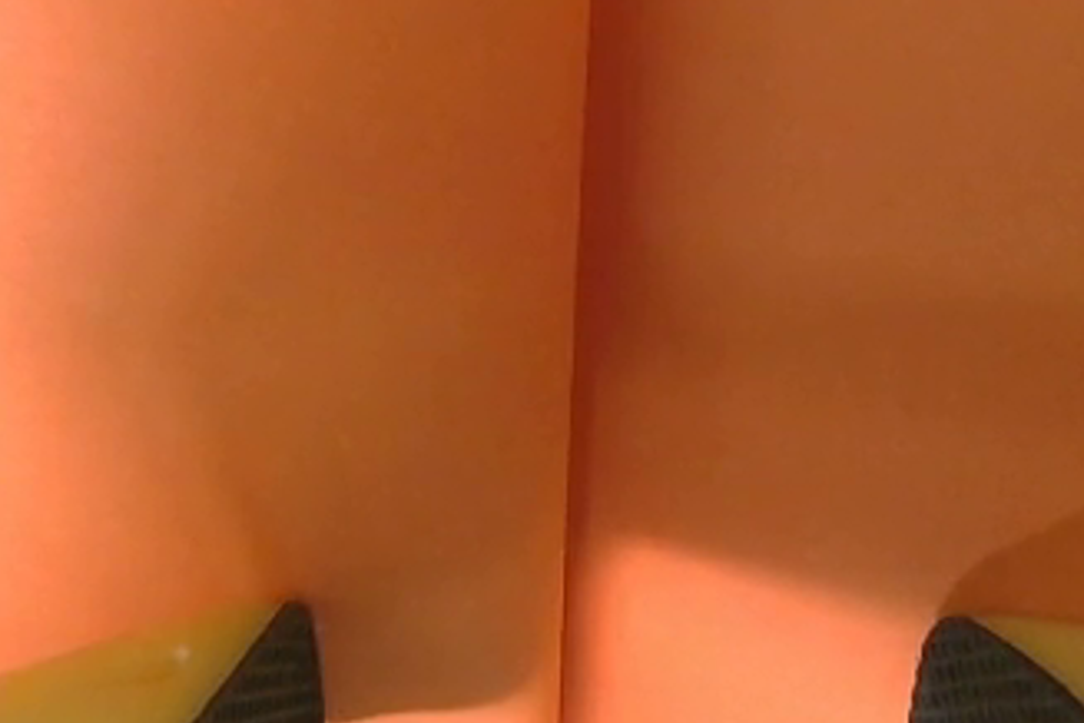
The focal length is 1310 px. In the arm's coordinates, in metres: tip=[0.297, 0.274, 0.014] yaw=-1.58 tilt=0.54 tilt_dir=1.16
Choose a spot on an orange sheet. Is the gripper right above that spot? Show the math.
Orange sheet: pixel (1019, 263)
Spot straight below the gripper: (668, 635)
Error right in the picture ≈ 0.024 m
Error up in the picture ≈ 0.032 m
Picture right, in the arm's axes = (cos(yaw), sin(yaw)) = (cos(-1.58), sin(-1.58)) = (-0.009, -1.000)
Picture up, in the arm's axes = (-sin(yaw), cos(yaw)) = (1.000, -0.009)
Move = error right × picture right + error up × picture up = 0.024 × (-0.009, -1.000) + 0.032 × (1.000, -0.009) = (0.032, -0.024) m
New position = tip + move = (0.297, 0.274) + (0.032, -0.024) = (0.329, 0.250) m
Length of the move = √(0.032² + (-0.024)²) = 0.040 m
Lined up (within 0.02 m)? 0.040 ≥ 0.02, so no
